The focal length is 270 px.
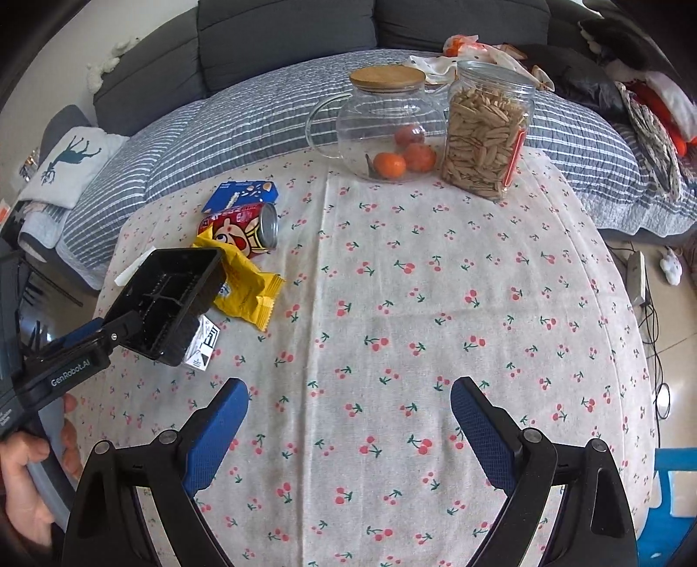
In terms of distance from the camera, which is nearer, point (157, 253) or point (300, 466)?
point (300, 466)

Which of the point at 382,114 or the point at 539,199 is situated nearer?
the point at 382,114

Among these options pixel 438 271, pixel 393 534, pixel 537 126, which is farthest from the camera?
pixel 537 126

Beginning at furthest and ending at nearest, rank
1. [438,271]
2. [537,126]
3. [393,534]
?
1. [537,126]
2. [438,271]
3. [393,534]

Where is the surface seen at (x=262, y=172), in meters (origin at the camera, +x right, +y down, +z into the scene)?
(-0.128, -0.196, 0.341)

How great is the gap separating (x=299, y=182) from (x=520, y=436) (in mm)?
345

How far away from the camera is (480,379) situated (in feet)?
0.602

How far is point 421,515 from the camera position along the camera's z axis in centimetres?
14.4

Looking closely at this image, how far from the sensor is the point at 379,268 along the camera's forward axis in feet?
0.787

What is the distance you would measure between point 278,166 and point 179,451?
1.225 ft

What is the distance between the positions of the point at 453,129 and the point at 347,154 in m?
0.129

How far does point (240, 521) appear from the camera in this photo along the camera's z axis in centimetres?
15.6

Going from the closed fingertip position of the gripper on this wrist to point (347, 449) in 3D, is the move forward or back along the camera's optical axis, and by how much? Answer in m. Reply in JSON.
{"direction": "forward", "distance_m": 0.046}

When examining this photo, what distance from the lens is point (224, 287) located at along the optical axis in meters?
0.244

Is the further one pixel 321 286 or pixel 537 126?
pixel 537 126

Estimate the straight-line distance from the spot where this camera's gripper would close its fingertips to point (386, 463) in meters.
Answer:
0.087

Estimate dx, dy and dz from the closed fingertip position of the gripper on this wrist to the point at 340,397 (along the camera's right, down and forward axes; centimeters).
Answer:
(-0.8, 3.1, 6.5)

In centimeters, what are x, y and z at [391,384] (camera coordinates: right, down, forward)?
(3.1, 5.8, 19.3)

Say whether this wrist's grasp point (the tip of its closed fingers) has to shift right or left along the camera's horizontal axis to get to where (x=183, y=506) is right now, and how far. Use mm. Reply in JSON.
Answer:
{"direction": "left", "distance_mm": 41}

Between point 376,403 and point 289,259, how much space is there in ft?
0.534

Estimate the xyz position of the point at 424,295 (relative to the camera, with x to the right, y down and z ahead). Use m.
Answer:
(0.063, -0.010, 0.222)

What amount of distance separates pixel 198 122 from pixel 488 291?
0.655 metres

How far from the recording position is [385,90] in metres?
0.204

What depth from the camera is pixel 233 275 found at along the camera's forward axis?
0.776ft

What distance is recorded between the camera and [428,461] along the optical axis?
163 mm

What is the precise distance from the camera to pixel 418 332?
0.208 metres

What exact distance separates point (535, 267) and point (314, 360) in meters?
0.226
